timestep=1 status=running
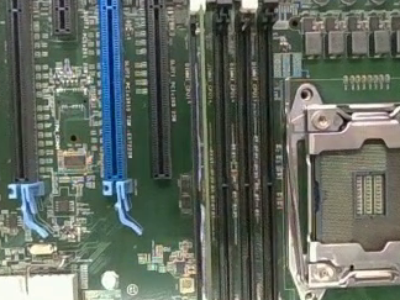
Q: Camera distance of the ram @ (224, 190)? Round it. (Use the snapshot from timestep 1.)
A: Roughly 22 cm from the viewpoint.
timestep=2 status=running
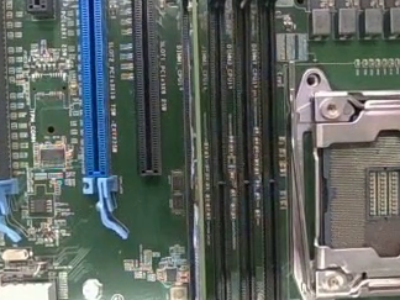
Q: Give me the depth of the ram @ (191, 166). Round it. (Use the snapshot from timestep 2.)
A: About 20 cm.
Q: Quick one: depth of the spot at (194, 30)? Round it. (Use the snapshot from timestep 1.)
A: Somewhere near 22 cm.
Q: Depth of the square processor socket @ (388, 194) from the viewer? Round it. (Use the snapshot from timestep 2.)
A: The square processor socket @ (388, 194) sits about 20 cm away.
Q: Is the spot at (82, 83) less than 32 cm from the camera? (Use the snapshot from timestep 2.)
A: yes
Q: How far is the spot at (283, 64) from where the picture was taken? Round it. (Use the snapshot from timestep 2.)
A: 20 cm.
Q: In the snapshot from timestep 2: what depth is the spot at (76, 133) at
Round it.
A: 20 cm from the camera.
